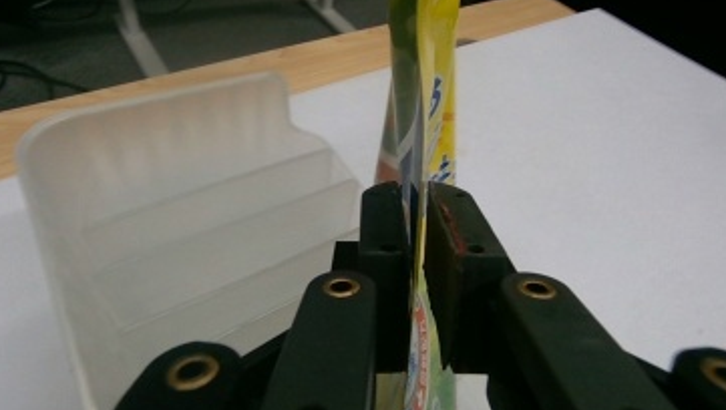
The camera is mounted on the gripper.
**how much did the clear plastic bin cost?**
can't tell from the photo

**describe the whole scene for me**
a black two-fingered gripper is pinching a thin, colourful packet upright over a white surface with a wooden edge behind it. a translucent plastic bin sits to the left. past the table there's a dark floor with some pale metal legs and black cables.

**Find the depth of the point at (646, 336). Report lengths in millimeters.**
273

**Distance, the point at (177, 17) to the holder at (186, 226), in millimeters?**
1681

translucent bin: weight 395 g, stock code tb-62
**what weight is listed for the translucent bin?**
the translucent bin's listed weight is 395 g.

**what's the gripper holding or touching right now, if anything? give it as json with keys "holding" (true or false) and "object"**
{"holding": true, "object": "yellow and green plastic packet"}

**Tell me the distance from the viewpoint to the point at (218, 234). Report lengths in millimeters.**
241

**Which is nearer in depth, the point at (666, 77) or the holder at (186, 226)?**
holder at (186, 226)

